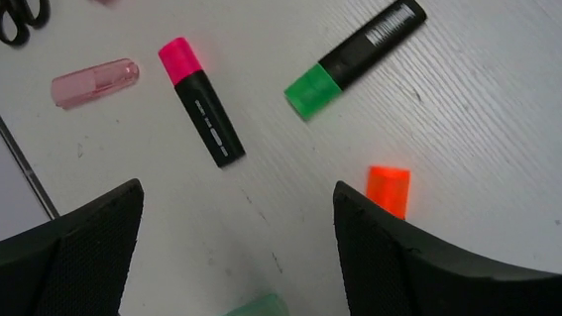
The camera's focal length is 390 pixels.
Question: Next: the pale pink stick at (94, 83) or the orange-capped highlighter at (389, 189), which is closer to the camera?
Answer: orange-capped highlighter

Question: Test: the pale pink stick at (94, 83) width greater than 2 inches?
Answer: No.

